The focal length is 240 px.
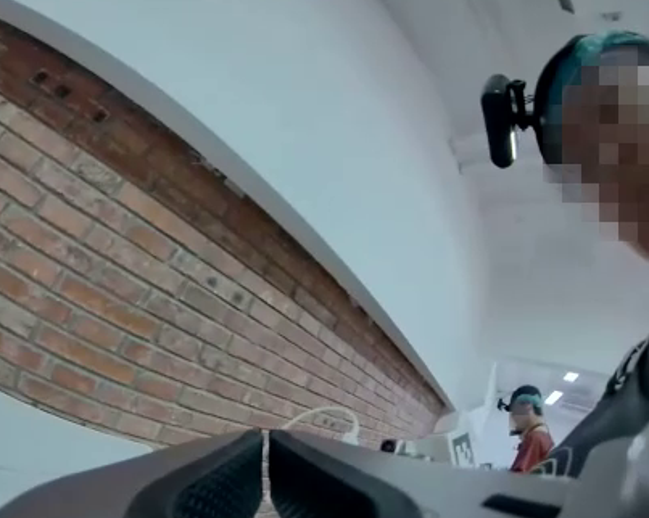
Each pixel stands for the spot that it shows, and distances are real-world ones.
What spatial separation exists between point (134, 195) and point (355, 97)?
783 millimetres

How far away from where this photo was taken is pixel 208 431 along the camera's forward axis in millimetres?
512

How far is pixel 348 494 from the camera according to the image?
0.172ft

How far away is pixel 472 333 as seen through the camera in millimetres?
2113

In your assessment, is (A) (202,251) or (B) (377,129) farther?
(B) (377,129)

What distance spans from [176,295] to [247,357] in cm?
27.5

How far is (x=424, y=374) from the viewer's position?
141.3cm

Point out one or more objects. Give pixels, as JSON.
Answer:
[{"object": "person", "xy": [527, 425]}]

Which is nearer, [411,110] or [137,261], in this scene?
[137,261]

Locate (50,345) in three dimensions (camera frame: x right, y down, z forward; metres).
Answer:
(-0.543, 0.148, 0.276)

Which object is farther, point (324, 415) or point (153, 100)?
point (324, 415)

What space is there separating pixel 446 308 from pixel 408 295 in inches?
23.49

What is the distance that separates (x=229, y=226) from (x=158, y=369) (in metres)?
0.41

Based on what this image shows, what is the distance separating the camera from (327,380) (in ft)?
2.89

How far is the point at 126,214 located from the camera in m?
0.43

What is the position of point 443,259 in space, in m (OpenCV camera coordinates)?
(0.676, -0.011, 1.386)

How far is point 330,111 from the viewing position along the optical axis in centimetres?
73.1

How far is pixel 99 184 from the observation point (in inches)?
15.29
